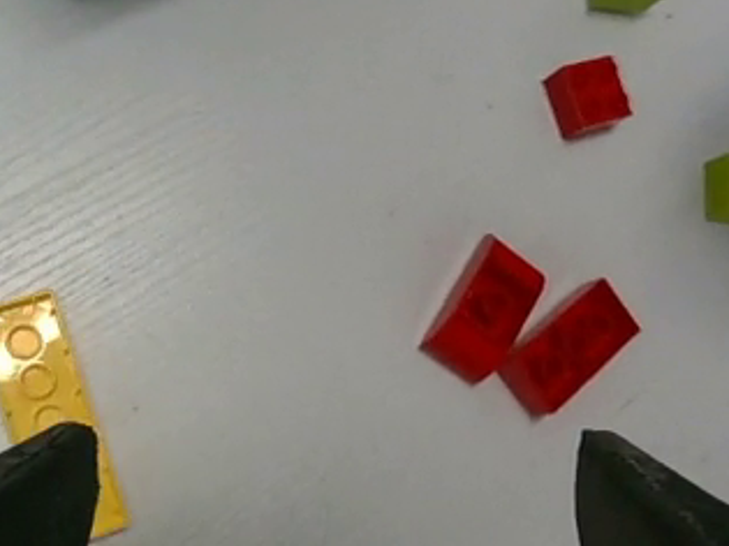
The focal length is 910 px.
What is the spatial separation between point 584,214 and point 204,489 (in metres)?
0.228

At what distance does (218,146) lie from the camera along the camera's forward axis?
0.395m

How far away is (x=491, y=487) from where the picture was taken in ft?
1.344

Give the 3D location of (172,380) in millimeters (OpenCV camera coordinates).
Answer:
(-78, 44, 369)

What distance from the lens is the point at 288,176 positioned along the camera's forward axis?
40.4 cm

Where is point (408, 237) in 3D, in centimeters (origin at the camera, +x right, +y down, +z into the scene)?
(2.0, -1.6, 41.9)

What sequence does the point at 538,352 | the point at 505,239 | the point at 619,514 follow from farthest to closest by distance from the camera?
1. the point at 505,239
2. the point at 538,352
3. the point at 619,514

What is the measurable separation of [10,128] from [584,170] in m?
0.268

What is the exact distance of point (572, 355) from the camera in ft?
1.366

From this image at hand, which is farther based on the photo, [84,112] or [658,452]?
[658,452]

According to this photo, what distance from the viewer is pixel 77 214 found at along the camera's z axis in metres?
0.369

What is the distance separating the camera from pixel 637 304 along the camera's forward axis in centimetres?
45.5

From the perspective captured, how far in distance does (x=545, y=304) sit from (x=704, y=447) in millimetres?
114

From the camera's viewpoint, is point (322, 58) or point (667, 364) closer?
point (322, 58)

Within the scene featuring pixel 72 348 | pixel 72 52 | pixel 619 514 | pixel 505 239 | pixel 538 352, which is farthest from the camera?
pixel 505 239

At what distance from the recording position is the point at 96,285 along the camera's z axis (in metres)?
0.366

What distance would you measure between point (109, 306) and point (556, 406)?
0.652ft

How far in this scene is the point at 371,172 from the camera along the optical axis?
418 millimetres

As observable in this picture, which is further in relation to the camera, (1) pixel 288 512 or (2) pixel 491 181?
(2) pixel 491 181

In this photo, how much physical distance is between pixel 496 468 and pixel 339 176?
0.494ft

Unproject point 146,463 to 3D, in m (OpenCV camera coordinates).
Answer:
(-0.087, 0.077, 0.359)

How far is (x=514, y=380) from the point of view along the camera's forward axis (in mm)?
412
